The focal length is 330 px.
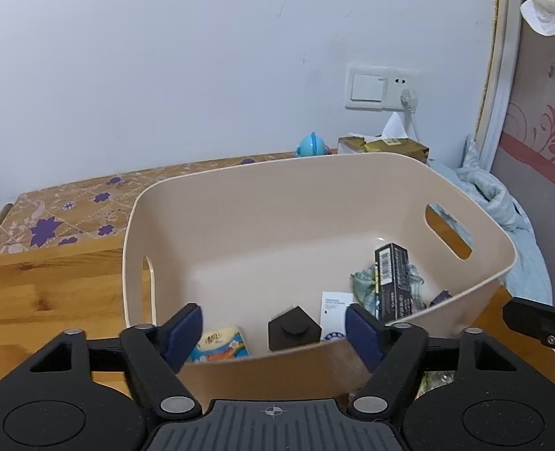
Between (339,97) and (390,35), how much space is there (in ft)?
0.56

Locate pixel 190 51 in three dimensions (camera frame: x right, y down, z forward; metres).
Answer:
(-0.143, -0.288, 0.473)

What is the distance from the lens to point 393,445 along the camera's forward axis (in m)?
0.05

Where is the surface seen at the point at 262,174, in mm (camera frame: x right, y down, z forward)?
(-15, -51, 321)

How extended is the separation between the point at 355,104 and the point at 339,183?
0.32m

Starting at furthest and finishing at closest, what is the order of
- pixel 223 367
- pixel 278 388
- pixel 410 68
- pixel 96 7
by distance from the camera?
pixel 410 68, pixel 96 7, pixel 278 388, pixel 223 367

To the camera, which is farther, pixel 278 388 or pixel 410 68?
pixel 410 68

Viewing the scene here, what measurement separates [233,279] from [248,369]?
0.20 m

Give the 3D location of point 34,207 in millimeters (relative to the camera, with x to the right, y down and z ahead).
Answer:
(-435, -34, 468)

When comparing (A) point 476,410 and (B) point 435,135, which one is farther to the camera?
(B) point 435,135

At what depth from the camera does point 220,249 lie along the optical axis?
1.159ft

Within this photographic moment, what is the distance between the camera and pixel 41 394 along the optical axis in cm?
5.3

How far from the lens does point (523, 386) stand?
5.4cm

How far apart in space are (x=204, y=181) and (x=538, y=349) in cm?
40.7

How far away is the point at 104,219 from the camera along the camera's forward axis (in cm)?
44.3

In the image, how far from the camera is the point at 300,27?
492 millimetres

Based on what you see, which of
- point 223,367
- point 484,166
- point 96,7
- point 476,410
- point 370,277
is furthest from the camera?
point 484,166

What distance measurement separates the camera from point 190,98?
0.52 meters

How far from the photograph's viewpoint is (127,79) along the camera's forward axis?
1.542 feet

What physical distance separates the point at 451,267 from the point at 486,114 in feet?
1.96

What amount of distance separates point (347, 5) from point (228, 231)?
45.8cm

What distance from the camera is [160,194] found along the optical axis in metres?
0.29

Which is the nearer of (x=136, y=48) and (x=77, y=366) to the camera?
(x=77, y=366)
